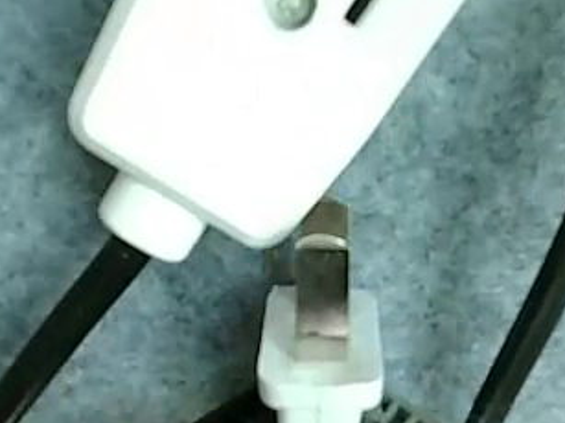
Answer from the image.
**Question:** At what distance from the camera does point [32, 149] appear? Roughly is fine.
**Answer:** Its depth is about 11cm.

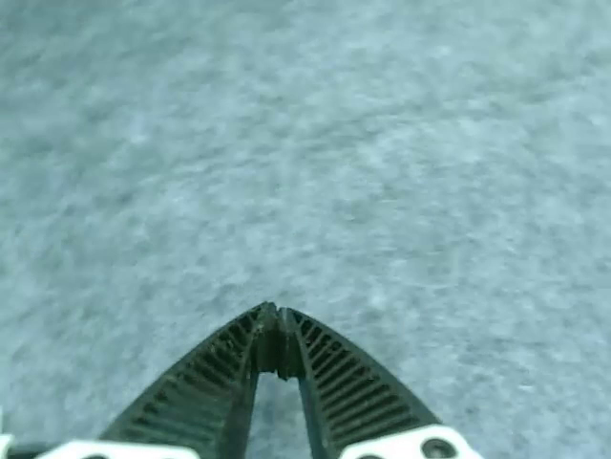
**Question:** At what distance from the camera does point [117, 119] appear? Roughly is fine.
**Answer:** Its depth is about 15cm.

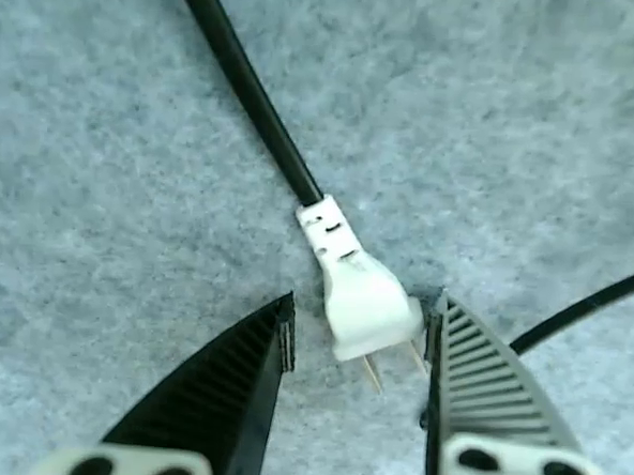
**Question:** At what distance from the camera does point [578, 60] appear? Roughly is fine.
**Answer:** Its depth is about 9cm.

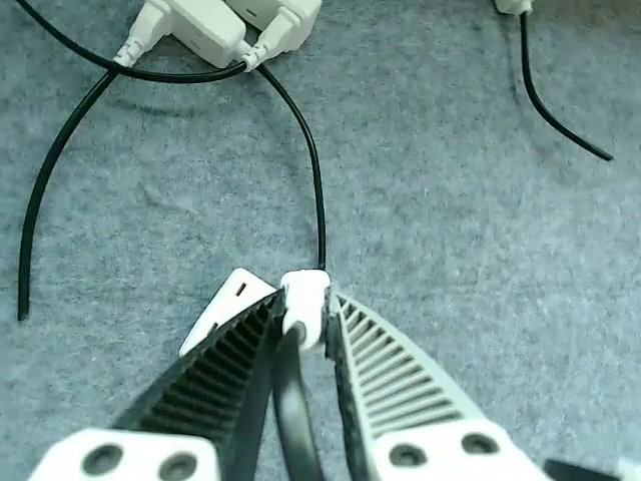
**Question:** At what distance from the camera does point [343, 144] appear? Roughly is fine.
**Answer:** Its depth is about 27cm.

